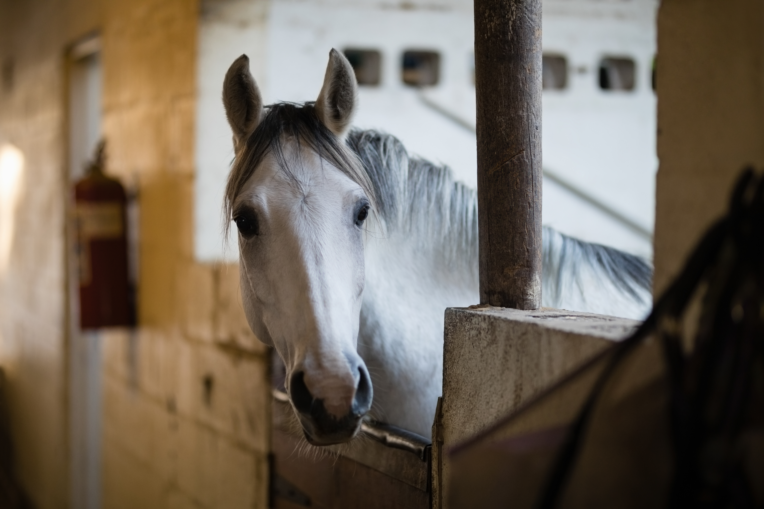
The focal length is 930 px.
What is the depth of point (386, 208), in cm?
187.1
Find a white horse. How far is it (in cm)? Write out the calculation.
Location: (370, 257)
Edge pixels: (223, 101), (642, 315)
Apparent span = sqrt((642 - 223)^2 + (315 - 101)^2) = 470 px
Physical span: about 91.6 cm
Distance from the camera = focal length * physical span / apparent span = 930 * 91.6 / 470 = 181.3 cm
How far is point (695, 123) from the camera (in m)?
1.262
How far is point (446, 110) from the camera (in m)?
3.200
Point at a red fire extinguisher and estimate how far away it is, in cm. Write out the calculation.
Location: (102, 248)
Edge pixels: (98, 144), (106, 326)
Apparent span = sqrt((106 - 98)^2 + (326 - 144)^2) = 182 px
Physical span: about 61.2 cm
Distance from the camera = focal length * physical span / apparent span = 930 * 61.2 / 182 = 312.7 cm
